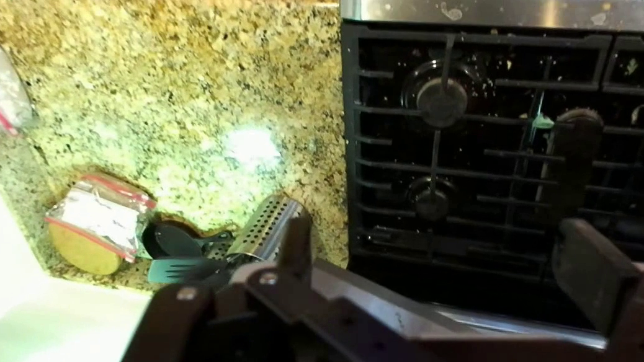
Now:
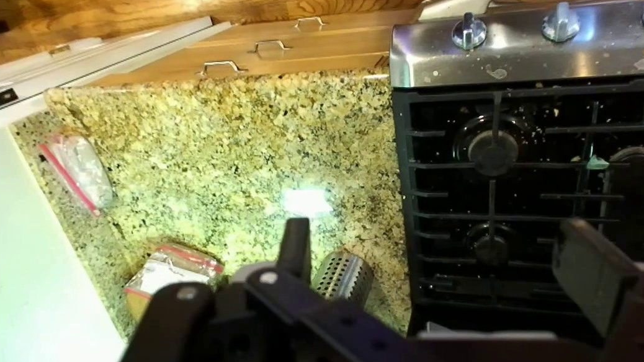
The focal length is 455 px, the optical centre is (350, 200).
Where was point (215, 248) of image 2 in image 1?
[147, 182]
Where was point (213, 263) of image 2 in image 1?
[144, 197]
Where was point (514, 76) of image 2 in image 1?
[469, 19]
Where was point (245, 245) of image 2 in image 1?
[179, 181]
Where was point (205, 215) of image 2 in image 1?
[136, 145]
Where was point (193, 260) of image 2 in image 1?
[123, 193]
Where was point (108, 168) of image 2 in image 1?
[27, 83]
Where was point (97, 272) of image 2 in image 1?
[15, 198]
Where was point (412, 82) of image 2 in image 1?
[363, 14]
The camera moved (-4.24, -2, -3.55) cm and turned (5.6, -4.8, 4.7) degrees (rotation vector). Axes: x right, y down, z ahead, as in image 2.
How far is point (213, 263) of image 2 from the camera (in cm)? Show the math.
Same point in image 1: (144, 197)
Lens distortion: small
Without the rotation = (144, 197) rotated by (-5.6, 4.8, -4.7) degrees = (190, 256)
Shift in x = 190 − 213 = -23 px
Pixels from centre = 190 − 350 = -160 px
Depth = (focal length × move right − pixels from centre × move ahead) / shift = (455 × (-4.24) − (-160) × (-3.55)) / (-23) = (-1929.2 − 568) / (-23) = -2497.2 / (-23) = 108.6 cm
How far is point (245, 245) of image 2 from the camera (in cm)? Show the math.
Same point in image 1: (179, 181)
Lens distortion: small
Without the rotation = (179, 181) rotated by (-5.6, 4.8, -4.7) degrees = (222, 238)
Shift in x = 222 − 245 = -23 px
Pixels from centre = 222 − 350 = -128 px
Depth = (focal length × move right − pixels from centre × move ahead) / shift = (455 × (-4.24) − (-128) × (-3.55)) / (-23) = (-1929.2 − 454.4) / (-23) = -2383.6 / (-23) = 103.6 cm
